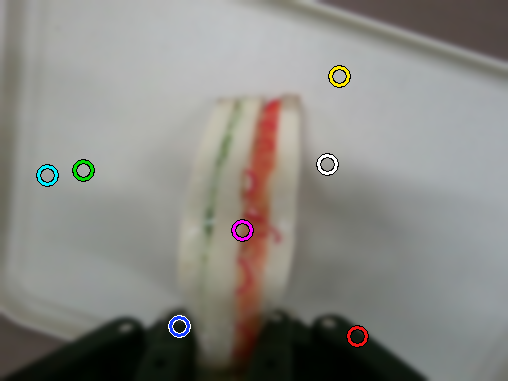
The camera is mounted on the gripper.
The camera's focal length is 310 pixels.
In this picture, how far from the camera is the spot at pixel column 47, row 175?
Around 21.2 centimetres.
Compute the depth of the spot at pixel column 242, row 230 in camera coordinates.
Around 11.5 centimetres.
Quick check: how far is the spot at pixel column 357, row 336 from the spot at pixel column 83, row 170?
Around 19.5 centimetres.
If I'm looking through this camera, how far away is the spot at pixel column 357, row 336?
Around 10.4 centimetres.
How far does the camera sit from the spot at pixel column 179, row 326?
Around 11.3 centimetres.
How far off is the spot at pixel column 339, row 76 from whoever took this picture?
Around 17.9 centimetres.
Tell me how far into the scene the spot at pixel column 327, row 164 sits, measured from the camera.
Around 19.3 centimetres.
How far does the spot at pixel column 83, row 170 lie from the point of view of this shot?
Around 20.8 centimetres.
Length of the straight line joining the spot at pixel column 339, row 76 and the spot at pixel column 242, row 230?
Around 11.7 centimetres.
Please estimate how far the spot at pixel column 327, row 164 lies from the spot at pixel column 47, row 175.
Around 19.0 centimetres.
